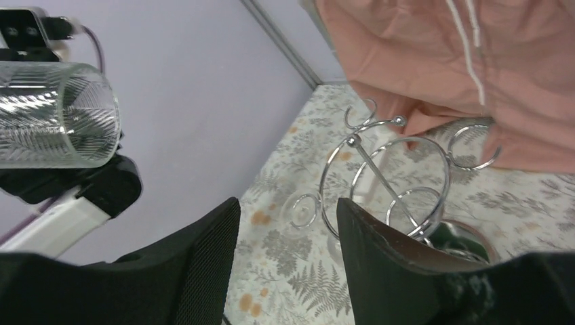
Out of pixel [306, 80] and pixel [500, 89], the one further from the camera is pixel [306, 80].
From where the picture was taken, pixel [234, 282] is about 71 cm away.
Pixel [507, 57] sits 35 cm from the camera.
